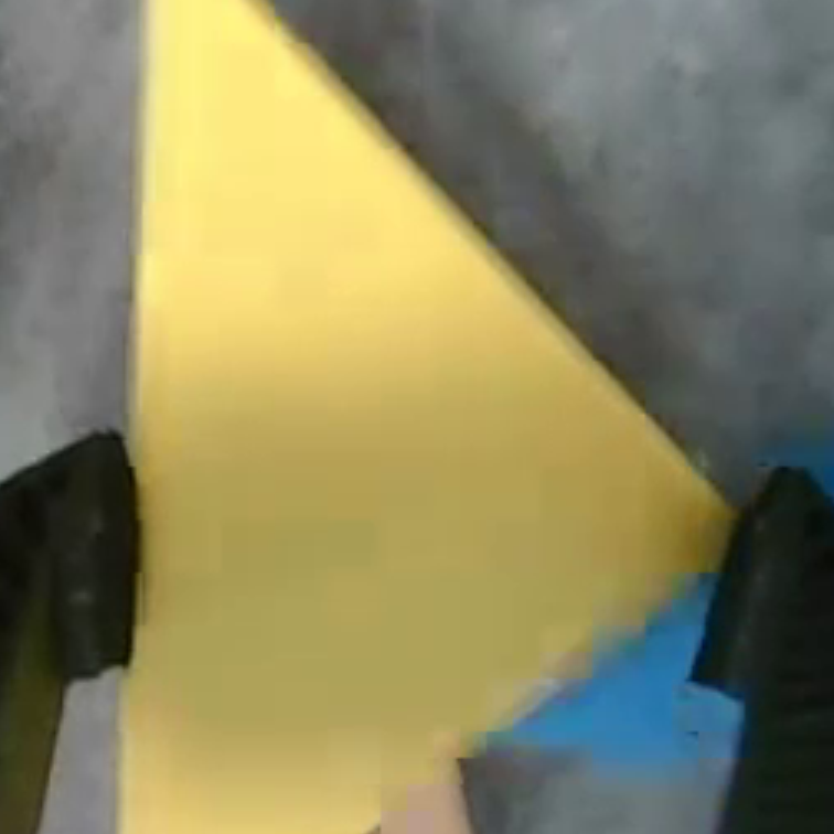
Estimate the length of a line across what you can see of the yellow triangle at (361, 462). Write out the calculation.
Real span ≈ 4.2 cm
Edge pixels: (137, 456), (693, 472)
Span in pixels = sqrt((693 - 137)^2 + (472 - 456)^2) = 556 px
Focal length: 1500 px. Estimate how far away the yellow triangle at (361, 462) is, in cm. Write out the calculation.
Distance = focal length * real span / span in pixels = 1500 * 4.2 / 556 = 11.3 cm
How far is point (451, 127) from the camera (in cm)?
12.3
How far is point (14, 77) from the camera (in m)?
0.119
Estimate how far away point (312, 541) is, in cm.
11.7
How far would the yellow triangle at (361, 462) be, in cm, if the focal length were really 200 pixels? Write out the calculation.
Distance = focal length * real span / span in pixels = 200 * 4.2 / 556 = 1.5 cm
